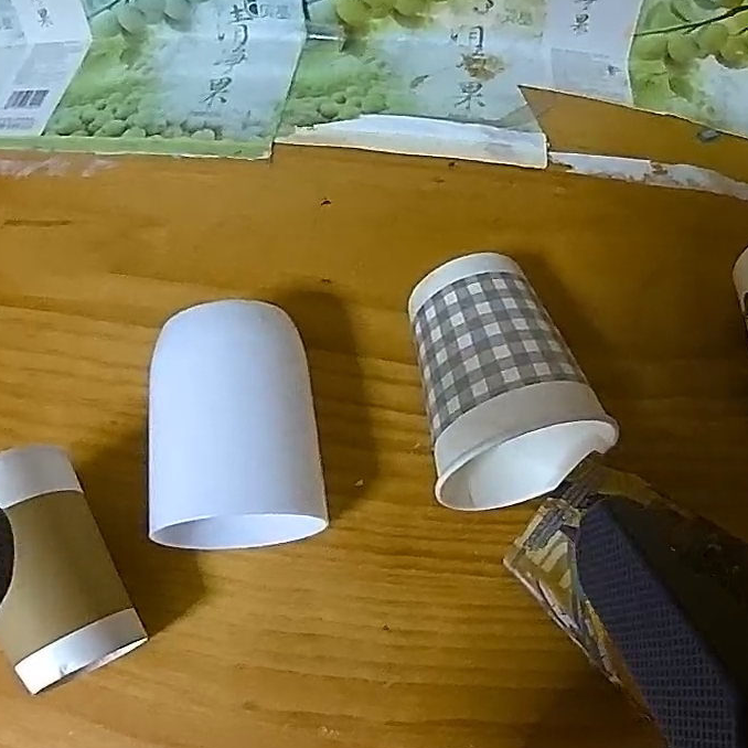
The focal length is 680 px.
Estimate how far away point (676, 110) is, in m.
0.35
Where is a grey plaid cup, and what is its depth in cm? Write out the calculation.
Location: (485, 335)
Edges: (420, 369), (548, 320)
Size in the image = √((548 - 420)² + (369 - 320)²) = 137 px
Real size ≈ 5.2 cm
Distance from the camera = focal length × real size / size in the image = 680 × 5.2 / 137 = 25.8 cm
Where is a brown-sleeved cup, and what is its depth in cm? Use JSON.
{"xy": [63, 620], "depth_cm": 21.0}
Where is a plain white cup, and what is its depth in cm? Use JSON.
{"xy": [234, 430], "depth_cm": 23.7}
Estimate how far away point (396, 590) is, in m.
0.25
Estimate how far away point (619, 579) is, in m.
0.09
